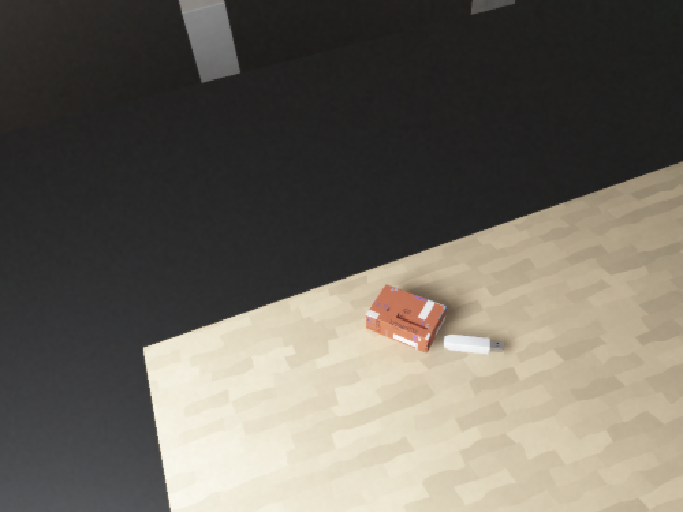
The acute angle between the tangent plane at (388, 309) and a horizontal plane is 0 deg.
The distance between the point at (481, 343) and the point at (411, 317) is 0.067 m.
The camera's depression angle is 46 deg.
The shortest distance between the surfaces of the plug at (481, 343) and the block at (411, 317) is 0.008 m.
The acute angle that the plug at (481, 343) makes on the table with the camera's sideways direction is 10 deg.
